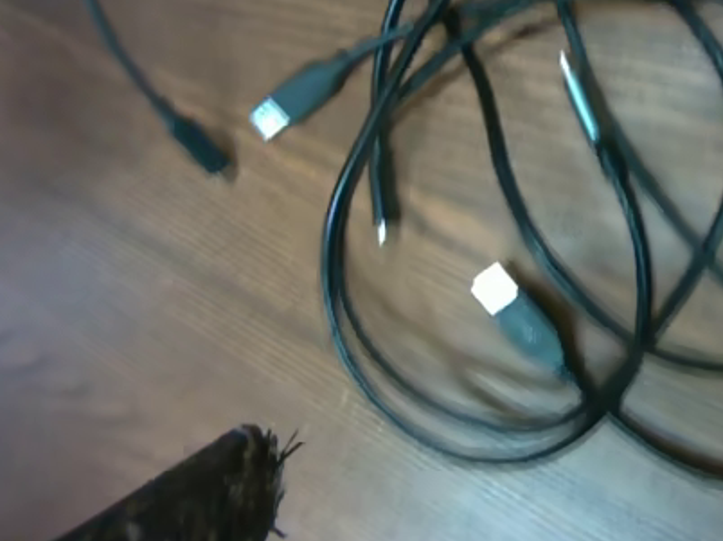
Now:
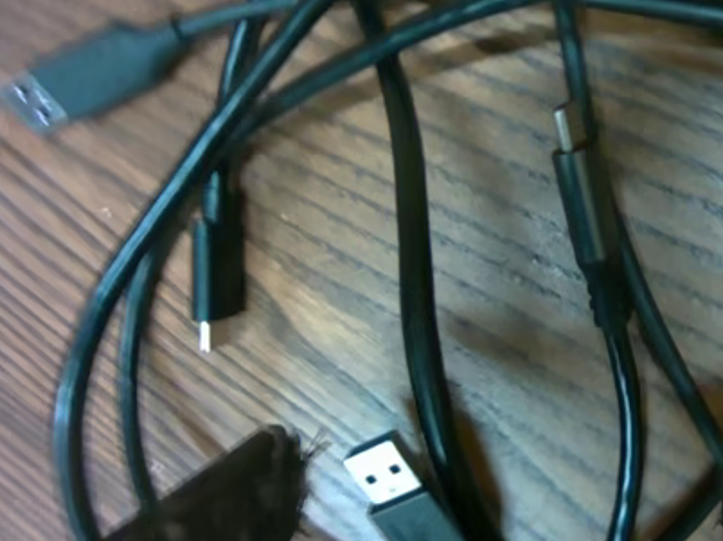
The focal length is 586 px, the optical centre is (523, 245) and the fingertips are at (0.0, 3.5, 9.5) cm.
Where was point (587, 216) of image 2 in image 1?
[589, 118]
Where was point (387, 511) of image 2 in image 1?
[502, 315]
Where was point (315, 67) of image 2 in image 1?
[425, 65]
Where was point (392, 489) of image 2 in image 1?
[506, 306]
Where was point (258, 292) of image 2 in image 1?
[406, 206]
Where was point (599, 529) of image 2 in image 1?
[633, 297]
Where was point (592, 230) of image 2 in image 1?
[593, 124]
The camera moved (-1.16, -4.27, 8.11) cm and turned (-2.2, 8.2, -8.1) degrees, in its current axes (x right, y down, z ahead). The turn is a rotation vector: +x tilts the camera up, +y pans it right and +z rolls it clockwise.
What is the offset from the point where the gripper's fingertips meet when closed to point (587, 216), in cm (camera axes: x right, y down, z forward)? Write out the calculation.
Same point in image 1: (589, 118)
Lens distortion: small
With the camera's turn undone = (589, 118) rotated by (2.2, -8.2, 8.1) degrees = (524, 100)
Disparity in y = 100 − 216 = -116 px
Pixels from centre = 100 − 245 = -145 px
Depth = (focal length × move down − pixels from centre × move ahead) / disparity = (586 × (-4.27) − (-145) × 8.11) / (-116) = (-2502.22 − (-1175.95)) / (-116) = -1326.27 / (-116) = 11.4 cm
Right of the camera = (x − centre x) × depth / focal length = (587 − 523) × 11.4 / 586 = 1.2 cm
Down from the camera = (y − centre y) × depth / focal length = (216 − 245) × 11.4 / 586 = -0.6 cm
From the fingertips = (right, down, depth) − fingertips = (1.2, -0.6, 11.4) − (0.0, 3.5, 9.5) = (1.2, -4.1, 1.9) cm
Between the fingers? no
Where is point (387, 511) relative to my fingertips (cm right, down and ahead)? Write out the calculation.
Same point in image 1: (502, 315)
Lens distortion: small
With the camera's turn undone = (502, 315) rotated by (2.2, -8.2, 8.1) degrees = (409, 284)
Disparity in y = 284 − 511 = -227 px
Pixels from centre = 284 − 245 = 39 px
Depth = (focal length × move down − pixels from centre × move ahead) / disparity = (586 × (-4.27) − 39 × 8.11) / (-227) = (-2502.22 − 316.29) / (-227) = -2818.51 / (-227) = 12.4 cm
Right of the camera = (x − centre x) × depth / focal length = (387 − 523) × 12.4 / 586 = -2.9 cm
Down from the camera = (y − centre y) × depth / focal length = (511 − 245) × 12.4 / 586 = 5.6 cm
From the fingertips = (right, down, depth) − fingertips = (-2.9, 5.6, 12.4) − (0.0, 3.5, 9.5) = (-2.9, 2.1, 2.9) cm
Between the fingers? no
